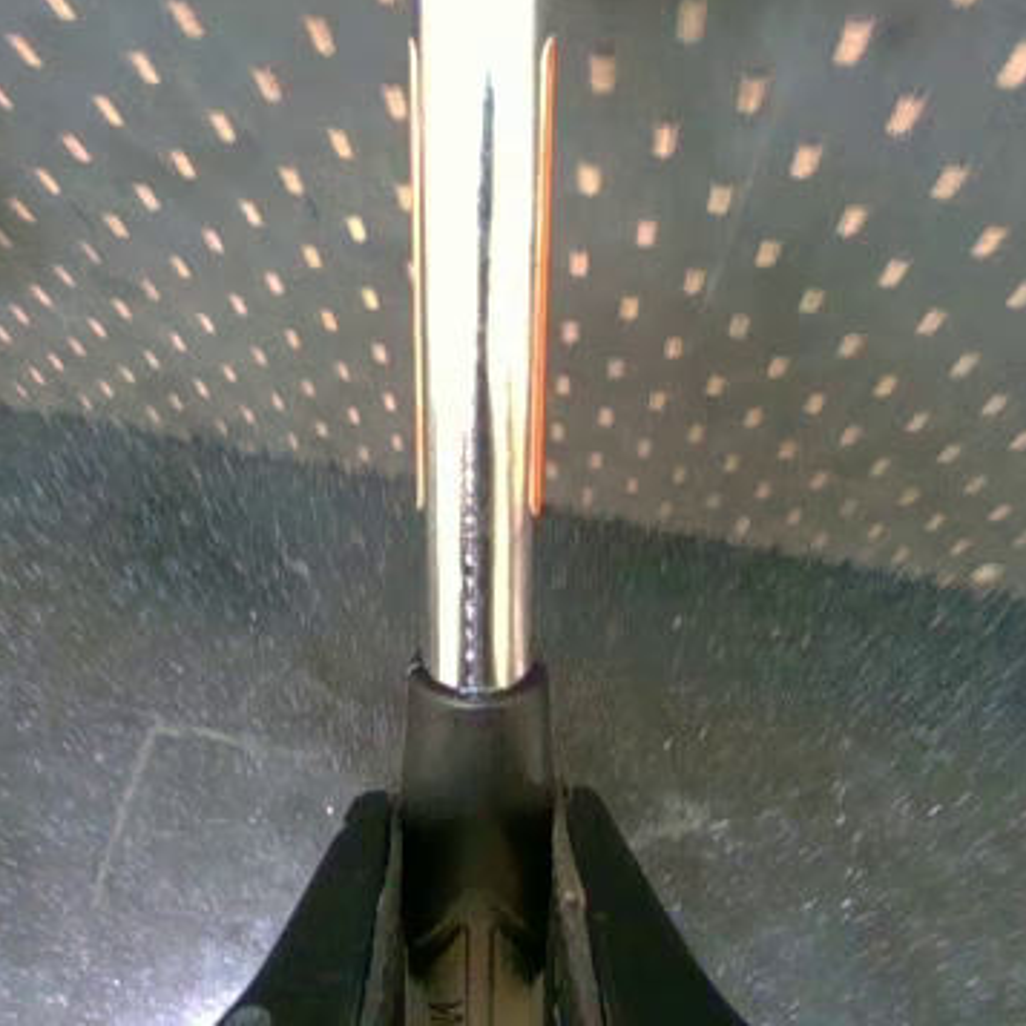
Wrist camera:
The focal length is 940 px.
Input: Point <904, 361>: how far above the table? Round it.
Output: Its height is 11 cm.
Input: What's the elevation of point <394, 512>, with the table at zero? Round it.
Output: Its height is 0 cm.
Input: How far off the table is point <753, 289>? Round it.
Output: Its height is 13 cm.
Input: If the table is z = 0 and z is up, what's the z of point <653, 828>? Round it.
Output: Its height is 0 cm.
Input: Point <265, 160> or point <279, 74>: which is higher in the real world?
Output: Point <279, 74> is higher.
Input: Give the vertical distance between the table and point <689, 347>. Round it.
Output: It's 10 cm up.
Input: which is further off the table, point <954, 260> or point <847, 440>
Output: It's point <954, 260>.
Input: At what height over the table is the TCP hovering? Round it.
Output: The tips are 20 cm up.
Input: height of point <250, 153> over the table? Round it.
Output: It's 15 cm up.
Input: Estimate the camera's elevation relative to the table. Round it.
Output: It's 31 cm up.
